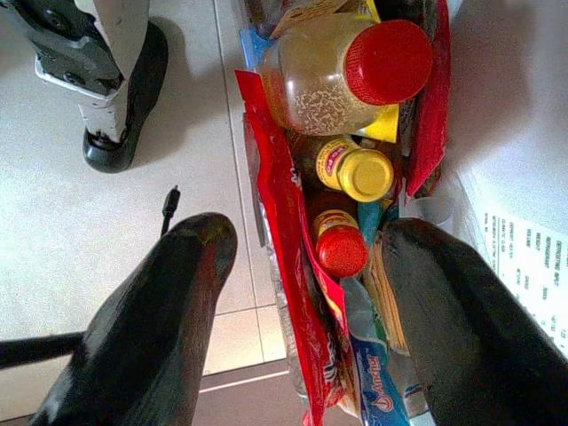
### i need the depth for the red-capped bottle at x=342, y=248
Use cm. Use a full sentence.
Measured from the camera, the red-capped bottle at x=342, y=248 is 20.3 cm away.

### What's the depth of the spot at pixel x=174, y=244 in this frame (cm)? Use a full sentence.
Measured from the camera, the spot at pixel x=174, y=244 is 7.5 cm away.

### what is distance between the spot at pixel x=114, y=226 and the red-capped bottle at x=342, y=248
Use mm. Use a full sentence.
The actual distance between the spot at pixel x=114, y=226 and the red-capped bottle at x=342, y=248 is close to 498 mm.

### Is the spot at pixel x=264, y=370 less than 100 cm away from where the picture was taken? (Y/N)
Y

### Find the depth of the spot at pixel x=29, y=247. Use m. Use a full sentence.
The camera sees the spot at pixel x=29, y=247 at a depth of 0.589 m.

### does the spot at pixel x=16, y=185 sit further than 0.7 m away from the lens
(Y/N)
N

